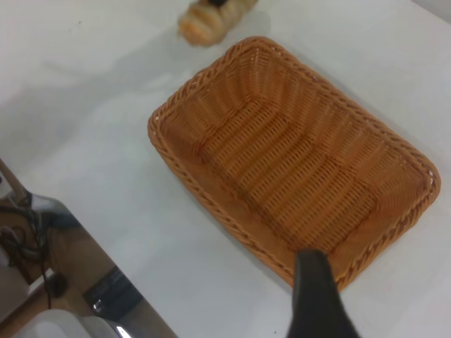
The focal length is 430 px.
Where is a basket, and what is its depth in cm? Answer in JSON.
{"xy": [292, 165], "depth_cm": 55.6}
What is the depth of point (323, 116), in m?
0.532
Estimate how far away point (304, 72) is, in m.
0.524
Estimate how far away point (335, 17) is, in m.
0.651
